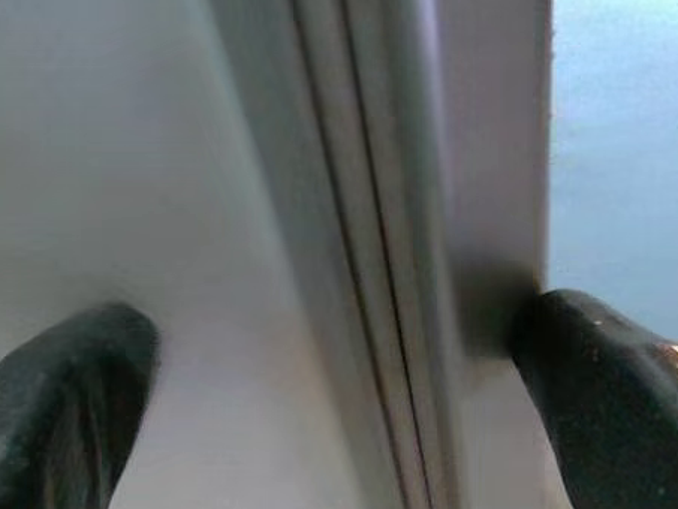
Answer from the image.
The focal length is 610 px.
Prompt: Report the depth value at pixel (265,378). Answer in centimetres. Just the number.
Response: 9.7

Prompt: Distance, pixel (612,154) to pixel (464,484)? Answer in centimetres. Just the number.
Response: 33.2

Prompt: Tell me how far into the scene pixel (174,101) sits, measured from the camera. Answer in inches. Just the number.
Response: 2.9

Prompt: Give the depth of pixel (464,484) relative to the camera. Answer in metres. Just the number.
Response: 0.113

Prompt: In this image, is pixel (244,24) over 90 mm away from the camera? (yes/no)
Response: no

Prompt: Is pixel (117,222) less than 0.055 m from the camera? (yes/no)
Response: no

